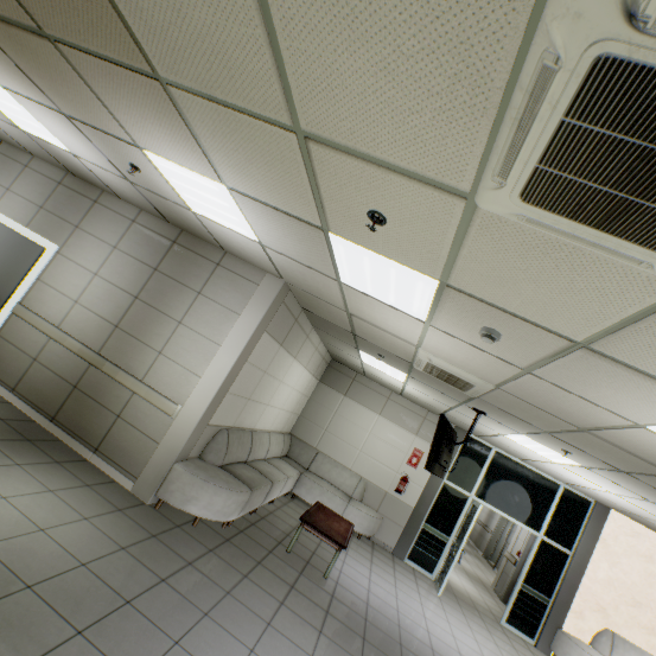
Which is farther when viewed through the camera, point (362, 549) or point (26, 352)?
point (362, 549)

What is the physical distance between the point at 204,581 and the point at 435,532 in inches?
253

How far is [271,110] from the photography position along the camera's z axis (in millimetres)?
2076

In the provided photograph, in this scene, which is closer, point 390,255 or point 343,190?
point 343,190

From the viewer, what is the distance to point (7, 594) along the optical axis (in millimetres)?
2427

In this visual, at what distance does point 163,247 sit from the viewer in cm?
566

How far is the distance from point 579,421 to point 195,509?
14.9 feet

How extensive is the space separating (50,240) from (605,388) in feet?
24.3

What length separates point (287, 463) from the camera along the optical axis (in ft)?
27.4

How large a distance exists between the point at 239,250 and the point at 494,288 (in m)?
3.48

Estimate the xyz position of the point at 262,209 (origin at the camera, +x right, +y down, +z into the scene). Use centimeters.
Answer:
(-57, -102, 335)

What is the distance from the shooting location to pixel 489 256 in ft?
7.22

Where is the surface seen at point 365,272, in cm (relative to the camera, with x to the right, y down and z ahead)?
(34, -49, 339)

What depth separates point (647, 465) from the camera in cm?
410

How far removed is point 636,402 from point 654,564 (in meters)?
7.90

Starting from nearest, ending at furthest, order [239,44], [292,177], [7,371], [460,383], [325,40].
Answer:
[325,40] → [239,44] → [292,177] → [460,383] → [7,371]

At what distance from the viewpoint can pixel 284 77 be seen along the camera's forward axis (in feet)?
6.00

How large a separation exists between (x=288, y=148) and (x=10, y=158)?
6.97 meters

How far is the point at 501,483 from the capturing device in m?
8.60

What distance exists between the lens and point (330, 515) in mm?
6482

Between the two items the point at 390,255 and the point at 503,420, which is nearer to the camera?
the point at 390,255

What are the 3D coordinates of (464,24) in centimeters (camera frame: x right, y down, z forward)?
(42, -92, 120)

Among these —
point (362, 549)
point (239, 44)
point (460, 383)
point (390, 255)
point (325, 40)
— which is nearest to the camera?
point (325, 40)
